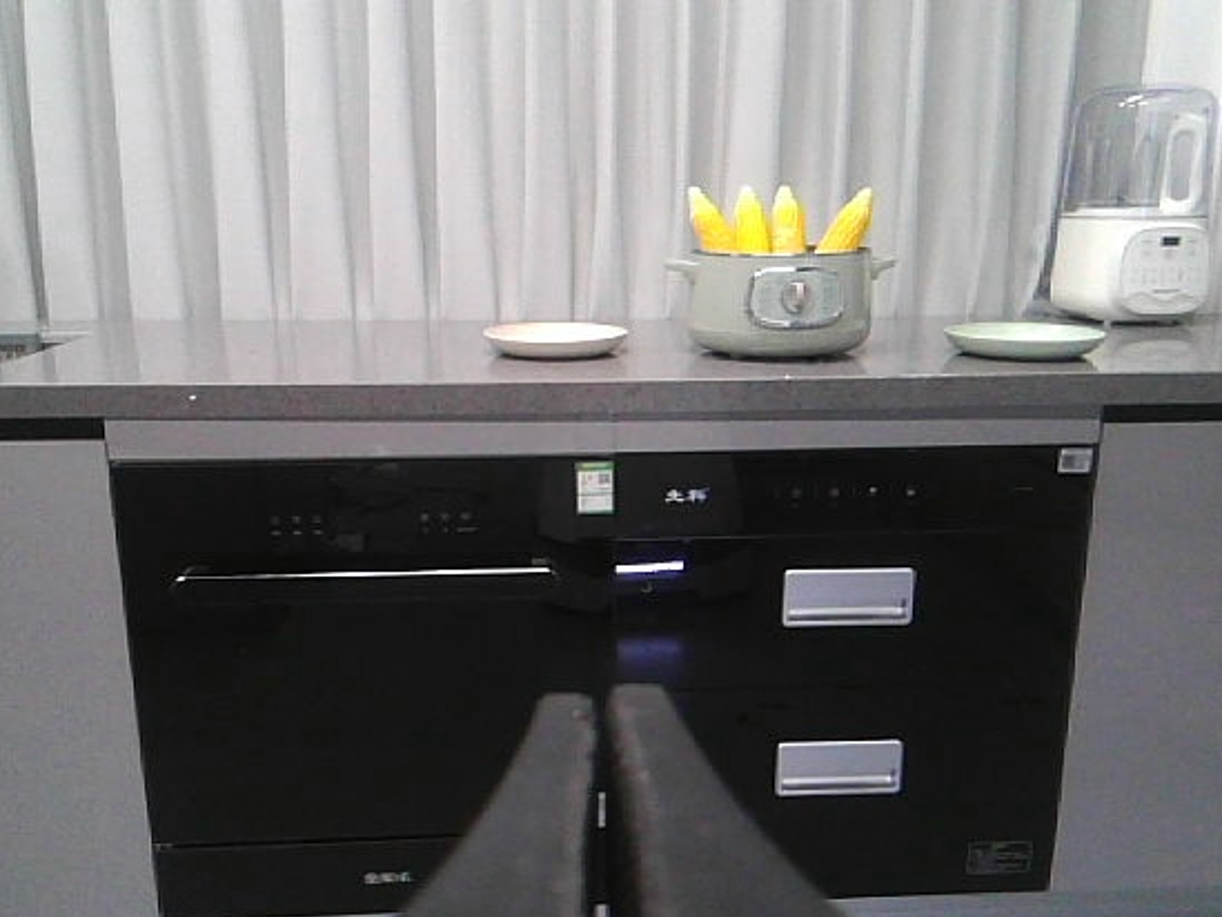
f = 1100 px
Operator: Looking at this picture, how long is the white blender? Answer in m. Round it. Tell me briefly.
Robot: My estimate is 0.4 meters.
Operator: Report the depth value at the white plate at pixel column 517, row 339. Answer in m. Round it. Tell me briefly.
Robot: 1.4 meters.
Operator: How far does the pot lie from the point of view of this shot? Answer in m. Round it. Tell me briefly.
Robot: About 1.3 meters from the camera.
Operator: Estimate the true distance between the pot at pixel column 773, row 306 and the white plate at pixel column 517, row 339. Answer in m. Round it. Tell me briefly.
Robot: It's about 0.3 meters.
